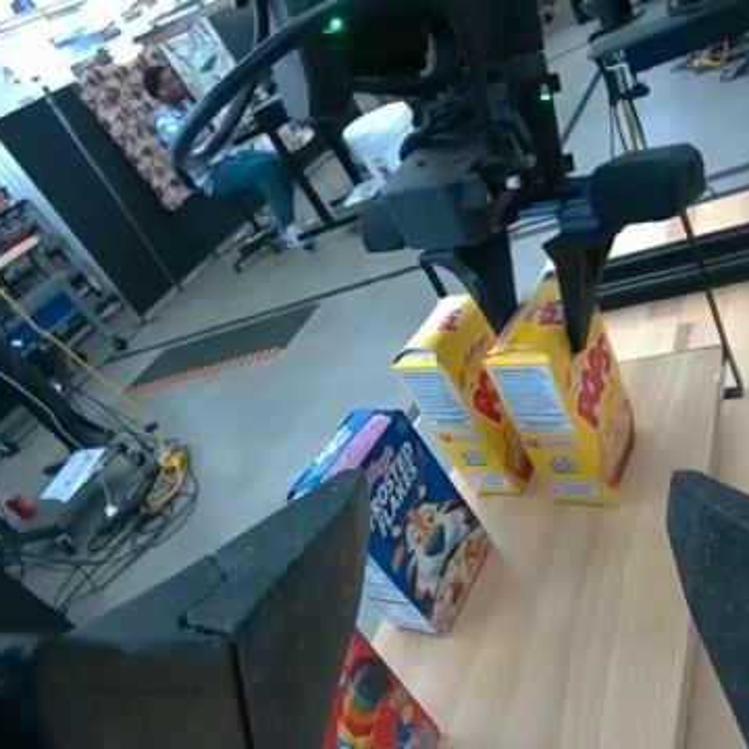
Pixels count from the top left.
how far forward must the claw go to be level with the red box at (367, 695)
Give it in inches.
5.5 in
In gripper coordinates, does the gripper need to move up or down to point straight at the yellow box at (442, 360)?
down
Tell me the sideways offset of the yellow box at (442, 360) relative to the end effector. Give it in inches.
0.9 in left
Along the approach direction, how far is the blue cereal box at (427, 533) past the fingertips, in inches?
9.5 in
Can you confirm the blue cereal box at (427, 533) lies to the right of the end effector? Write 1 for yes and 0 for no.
0
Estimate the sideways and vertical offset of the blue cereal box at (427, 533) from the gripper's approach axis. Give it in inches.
1.2 in left, 6.3 in down
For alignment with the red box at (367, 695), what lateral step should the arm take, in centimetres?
5.2 cm left
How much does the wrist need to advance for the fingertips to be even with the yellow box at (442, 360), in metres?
0.292 m
